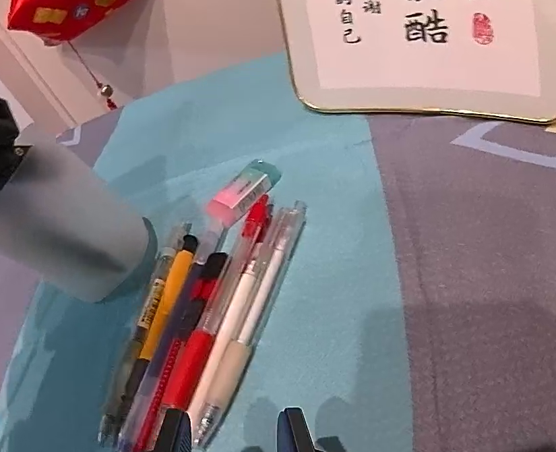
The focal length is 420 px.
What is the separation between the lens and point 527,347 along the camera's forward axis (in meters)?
0.139

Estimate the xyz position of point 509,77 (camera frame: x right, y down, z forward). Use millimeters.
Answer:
(142, -98, 217)

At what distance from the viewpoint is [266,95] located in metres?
0.342

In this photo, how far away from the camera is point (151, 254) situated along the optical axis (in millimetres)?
246

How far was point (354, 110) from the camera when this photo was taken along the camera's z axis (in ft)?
0.907

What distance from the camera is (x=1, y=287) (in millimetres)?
295

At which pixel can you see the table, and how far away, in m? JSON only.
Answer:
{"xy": [474, 364], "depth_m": 0.142}

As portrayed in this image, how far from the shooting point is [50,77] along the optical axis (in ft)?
2.120

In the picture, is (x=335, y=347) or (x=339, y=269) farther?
(x=339, y=269)

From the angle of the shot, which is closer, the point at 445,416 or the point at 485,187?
the point at 445,416

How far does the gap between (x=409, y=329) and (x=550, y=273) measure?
72 mm

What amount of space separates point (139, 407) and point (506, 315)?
16.4 cm

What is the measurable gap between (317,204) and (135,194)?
15.0 cm

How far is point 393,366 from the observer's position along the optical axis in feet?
0.502

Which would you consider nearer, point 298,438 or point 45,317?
point 298,438

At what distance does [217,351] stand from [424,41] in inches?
8.66

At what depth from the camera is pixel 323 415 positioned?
14.8 centimetres

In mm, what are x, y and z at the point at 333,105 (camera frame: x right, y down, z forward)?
(40, -85, 282)
